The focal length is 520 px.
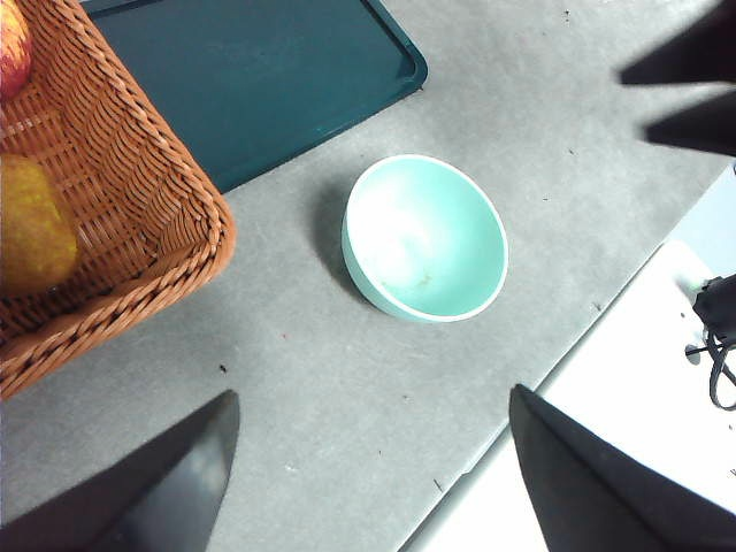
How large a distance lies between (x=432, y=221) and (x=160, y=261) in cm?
20.7

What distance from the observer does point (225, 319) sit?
0.333 metres

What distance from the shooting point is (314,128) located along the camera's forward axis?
0.405m

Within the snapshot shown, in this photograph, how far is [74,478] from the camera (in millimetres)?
273

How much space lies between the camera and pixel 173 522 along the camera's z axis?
9.0 centimetres

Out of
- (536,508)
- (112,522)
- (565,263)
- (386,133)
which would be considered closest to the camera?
(112,522)

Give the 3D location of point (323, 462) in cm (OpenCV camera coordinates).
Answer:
(-3.3, 11.6, 32.5)

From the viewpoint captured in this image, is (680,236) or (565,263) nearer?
(565,263)

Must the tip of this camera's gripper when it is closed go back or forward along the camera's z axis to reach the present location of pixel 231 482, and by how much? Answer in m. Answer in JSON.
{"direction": "forward", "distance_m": 0.179}

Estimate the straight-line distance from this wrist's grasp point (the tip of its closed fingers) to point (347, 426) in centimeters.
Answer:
22.7

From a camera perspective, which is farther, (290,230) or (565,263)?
(565,263)

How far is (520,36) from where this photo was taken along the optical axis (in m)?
0.556

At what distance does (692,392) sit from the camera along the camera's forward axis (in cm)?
46.7

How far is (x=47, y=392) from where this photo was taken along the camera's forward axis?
28.2 centimetres

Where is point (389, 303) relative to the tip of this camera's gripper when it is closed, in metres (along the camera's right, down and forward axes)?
(0.007, -0.013, 0.205)

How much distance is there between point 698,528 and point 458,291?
309mm

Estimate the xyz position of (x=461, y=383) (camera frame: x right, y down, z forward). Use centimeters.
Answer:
(6.2, 7.8, 38.3)

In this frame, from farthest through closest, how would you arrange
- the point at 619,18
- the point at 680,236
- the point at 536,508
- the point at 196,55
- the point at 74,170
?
the point at 619,18 > the point at 680,236 > the point at 196,55 > the point at 74,170 > the point at 536,508

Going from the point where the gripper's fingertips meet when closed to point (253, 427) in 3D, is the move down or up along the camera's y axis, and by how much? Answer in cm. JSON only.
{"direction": "down", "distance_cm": 6.1}

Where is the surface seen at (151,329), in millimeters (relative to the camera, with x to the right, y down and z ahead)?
(-135, 32, 313)

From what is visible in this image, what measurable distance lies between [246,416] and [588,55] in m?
0.538

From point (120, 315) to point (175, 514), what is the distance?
0.184 m

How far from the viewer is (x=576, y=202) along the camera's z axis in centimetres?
50.0

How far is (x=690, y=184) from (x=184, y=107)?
0.530 m

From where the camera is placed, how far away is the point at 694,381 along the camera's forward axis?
473 millimetres
